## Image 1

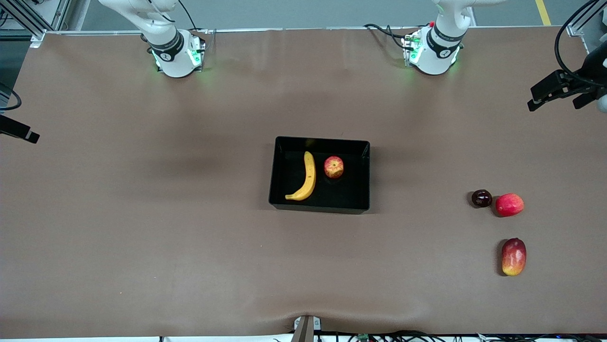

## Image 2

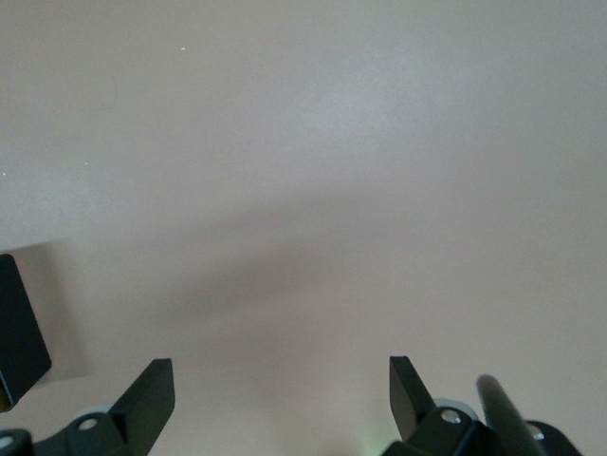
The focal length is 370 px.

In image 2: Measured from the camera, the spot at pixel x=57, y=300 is 63.8 cm away.
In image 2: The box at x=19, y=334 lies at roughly 59.7 cm from the camera.
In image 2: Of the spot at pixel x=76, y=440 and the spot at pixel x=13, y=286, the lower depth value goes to the spot at pixel x=76, y=440.
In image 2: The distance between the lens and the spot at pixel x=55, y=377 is 66.9 cm.
